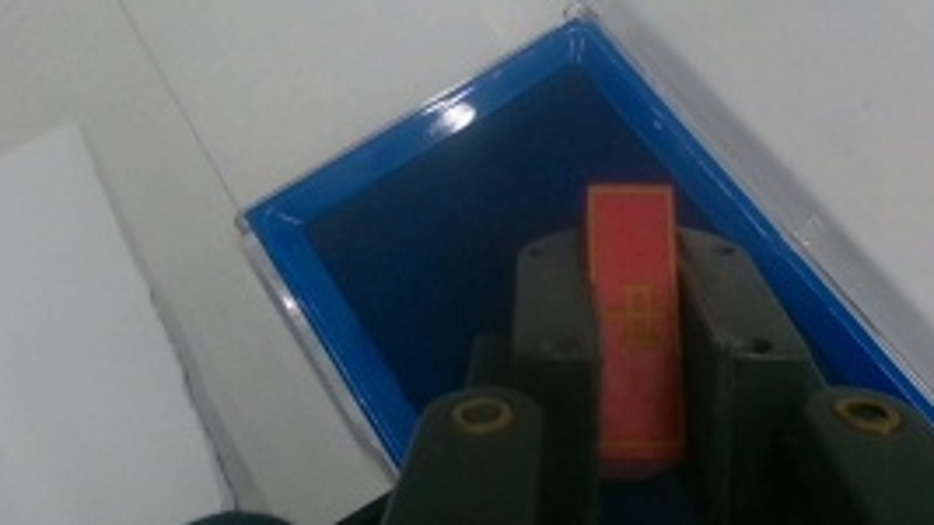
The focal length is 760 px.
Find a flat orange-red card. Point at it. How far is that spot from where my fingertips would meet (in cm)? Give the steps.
Where the fingertips would meet: at (618, 295), depth ~ 11.2 cm
Flat orange-red card: at (634, 320), depth ~ 9.1 cm
Ahead = object depth - fingertip depth = 9.1 - 11.2 = -2.1 cm
Right of the fingertips ~ 0.0 cm
Down from the fingertips ~ 0.2 cm
Total distance = sqrt(ahead**2 + right**2 + down**2) = sqrt((-2.1)**2 + 0.0**2 + 0.2**2) = 2.1 cm
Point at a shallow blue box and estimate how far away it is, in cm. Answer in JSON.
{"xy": [414, 236], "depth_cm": 14.7}
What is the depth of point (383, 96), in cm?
17.7
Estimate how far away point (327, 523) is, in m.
0.14
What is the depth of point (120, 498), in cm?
14.2
